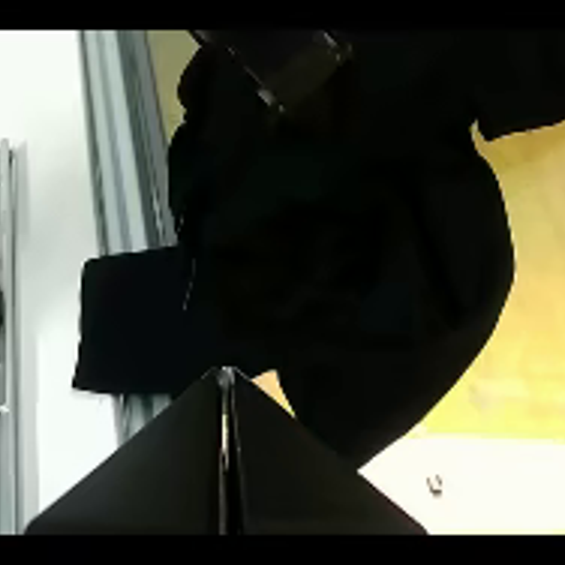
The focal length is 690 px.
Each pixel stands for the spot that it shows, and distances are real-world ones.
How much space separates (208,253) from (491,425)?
0.232 m

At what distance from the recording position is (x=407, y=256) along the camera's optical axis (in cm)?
47.5

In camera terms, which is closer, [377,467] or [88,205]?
[377,467]

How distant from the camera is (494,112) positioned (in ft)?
1.694

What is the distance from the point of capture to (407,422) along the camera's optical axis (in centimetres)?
42.2

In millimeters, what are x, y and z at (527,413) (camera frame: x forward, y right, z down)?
(419, 144, 78)

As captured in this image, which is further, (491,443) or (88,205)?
(88,205)

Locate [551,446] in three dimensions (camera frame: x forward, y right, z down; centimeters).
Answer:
(40.7, 15.3, 9.4)

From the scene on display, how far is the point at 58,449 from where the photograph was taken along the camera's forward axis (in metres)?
0.485

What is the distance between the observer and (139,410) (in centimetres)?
48.6

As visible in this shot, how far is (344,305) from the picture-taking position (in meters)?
0.472

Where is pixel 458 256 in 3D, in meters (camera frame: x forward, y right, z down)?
(0.471, 0.116, -0.017)

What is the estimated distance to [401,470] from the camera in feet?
1.360

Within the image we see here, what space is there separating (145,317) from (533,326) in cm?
27.0

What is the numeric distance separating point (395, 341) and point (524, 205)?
0.138 metres

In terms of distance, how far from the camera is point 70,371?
1.706 ft

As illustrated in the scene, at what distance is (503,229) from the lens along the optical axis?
482 millimetres

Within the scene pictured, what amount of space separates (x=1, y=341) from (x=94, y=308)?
0.084 m

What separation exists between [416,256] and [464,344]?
0.225ft

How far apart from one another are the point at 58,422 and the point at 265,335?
6.72 inches
